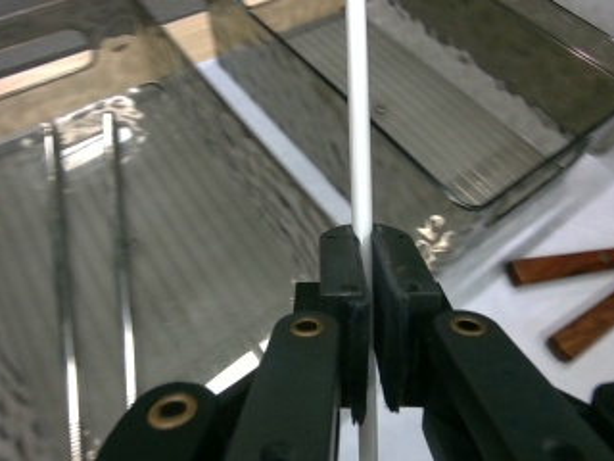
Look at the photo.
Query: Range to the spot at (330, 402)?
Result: approximately 53 mm
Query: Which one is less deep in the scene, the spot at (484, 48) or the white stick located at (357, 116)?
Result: the white stick located at (357, 116)
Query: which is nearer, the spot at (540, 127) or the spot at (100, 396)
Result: the spot at (100, 396)
